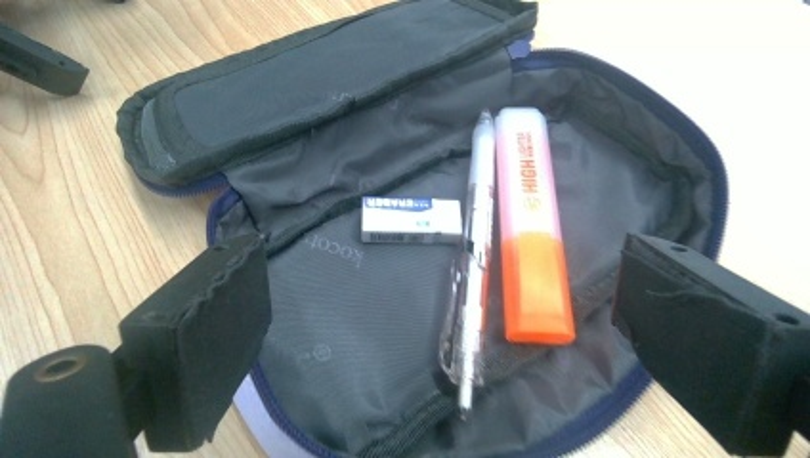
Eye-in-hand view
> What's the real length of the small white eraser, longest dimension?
1.7 in
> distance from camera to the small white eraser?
7.1 in
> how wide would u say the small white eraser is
0.8 in
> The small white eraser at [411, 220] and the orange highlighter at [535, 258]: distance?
2.1 in
